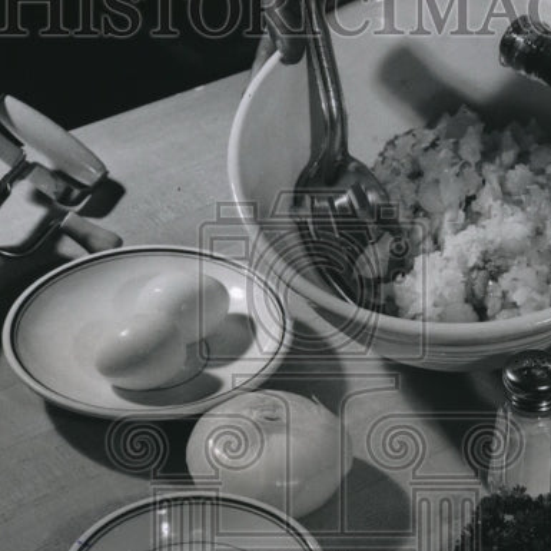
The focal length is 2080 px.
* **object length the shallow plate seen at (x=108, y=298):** 155 mm.
